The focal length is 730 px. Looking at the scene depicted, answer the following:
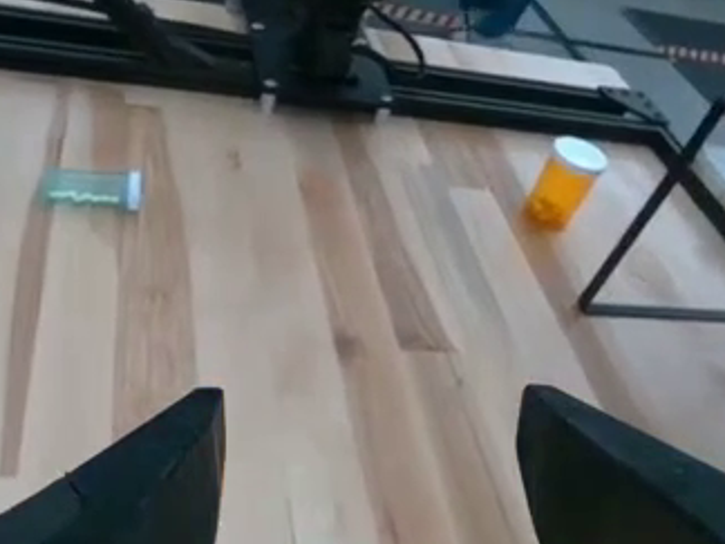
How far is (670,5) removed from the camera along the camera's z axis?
4038mm

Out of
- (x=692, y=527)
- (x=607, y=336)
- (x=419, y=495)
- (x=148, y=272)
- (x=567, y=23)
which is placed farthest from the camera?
(x=567, y=23)

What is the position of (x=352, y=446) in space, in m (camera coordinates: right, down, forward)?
(-0.006, 0.098, 0.405)

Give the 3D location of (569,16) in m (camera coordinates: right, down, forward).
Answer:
(0.962, -1.194, 3.505)

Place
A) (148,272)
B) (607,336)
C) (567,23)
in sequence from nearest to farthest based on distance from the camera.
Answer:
1. (148,272)
2. (607,336)
3. (567,23)

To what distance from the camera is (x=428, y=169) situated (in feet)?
2.095

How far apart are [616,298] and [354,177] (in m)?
0.226

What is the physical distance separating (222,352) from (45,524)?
0.370 metres

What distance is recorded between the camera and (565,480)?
0.092m

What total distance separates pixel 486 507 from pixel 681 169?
0.802 ft

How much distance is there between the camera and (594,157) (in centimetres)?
59.0

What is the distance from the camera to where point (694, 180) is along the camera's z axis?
729 millimetres

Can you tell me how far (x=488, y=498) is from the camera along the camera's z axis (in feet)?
1.329

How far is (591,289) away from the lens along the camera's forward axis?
541 millimetres

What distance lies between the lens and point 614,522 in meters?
0.080

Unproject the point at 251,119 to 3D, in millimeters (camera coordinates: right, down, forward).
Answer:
(-96, -130, 620)

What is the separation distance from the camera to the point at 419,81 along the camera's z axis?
72.6 cm

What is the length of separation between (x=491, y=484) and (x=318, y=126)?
1.160 feet

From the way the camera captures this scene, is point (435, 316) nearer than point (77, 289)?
No

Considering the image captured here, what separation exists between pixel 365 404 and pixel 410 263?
0.465 ft

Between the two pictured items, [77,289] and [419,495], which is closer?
[419,495]

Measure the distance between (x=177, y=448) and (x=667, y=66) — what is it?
368.8cm

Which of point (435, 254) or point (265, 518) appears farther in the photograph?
point (435, 254)
